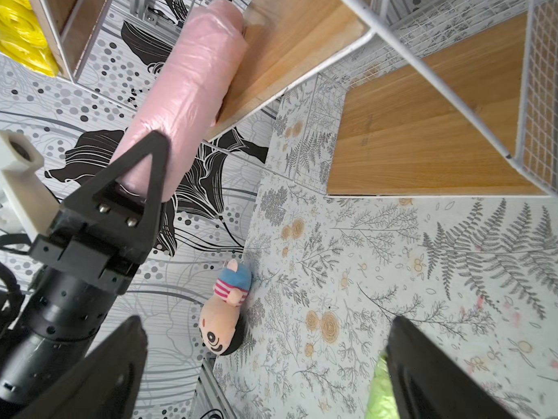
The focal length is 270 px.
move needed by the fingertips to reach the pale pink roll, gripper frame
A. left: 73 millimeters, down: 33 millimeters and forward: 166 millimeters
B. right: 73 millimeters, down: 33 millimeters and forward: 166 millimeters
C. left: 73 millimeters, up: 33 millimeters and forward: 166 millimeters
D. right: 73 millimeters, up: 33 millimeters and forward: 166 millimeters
C
